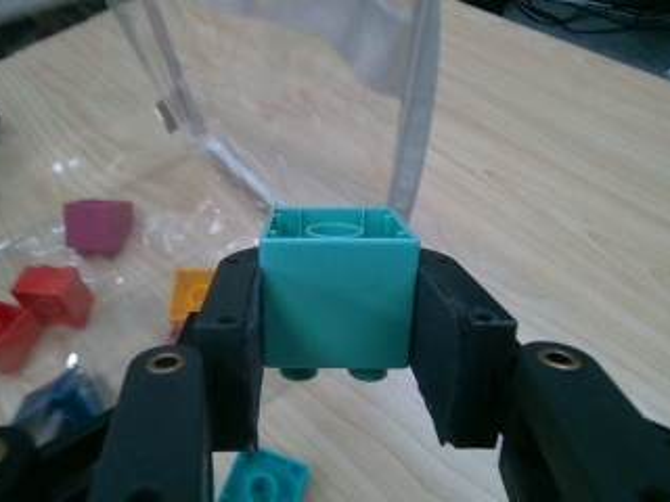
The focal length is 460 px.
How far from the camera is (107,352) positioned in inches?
9.69

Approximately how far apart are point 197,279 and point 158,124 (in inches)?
6.93

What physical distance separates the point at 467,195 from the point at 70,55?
0.394 m

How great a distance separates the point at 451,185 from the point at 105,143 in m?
0.266

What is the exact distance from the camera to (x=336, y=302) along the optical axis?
0.089m

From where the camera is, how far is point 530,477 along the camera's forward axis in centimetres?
6.4

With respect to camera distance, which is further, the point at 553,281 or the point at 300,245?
the point at 553,281

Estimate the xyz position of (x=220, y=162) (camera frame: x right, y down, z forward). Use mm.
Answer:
(-84, -65, 327)

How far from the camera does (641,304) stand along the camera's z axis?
26.8cm

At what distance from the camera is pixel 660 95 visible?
1.226ft

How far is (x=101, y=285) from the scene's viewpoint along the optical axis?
271 millimetres

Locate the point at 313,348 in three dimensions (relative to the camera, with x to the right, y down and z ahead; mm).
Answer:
(-5, 19, 90)

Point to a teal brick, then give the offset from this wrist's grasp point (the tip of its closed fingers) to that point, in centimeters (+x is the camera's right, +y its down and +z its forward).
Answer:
[340, 287], offset (0.2, 0.0, -2.4)

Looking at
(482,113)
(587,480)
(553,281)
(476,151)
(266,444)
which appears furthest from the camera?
(482,113)

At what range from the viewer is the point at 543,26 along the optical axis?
5.225ft

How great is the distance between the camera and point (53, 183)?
32.3 centimetres

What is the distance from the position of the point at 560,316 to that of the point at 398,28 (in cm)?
19.9

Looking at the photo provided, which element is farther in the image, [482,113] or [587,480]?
[482,113]
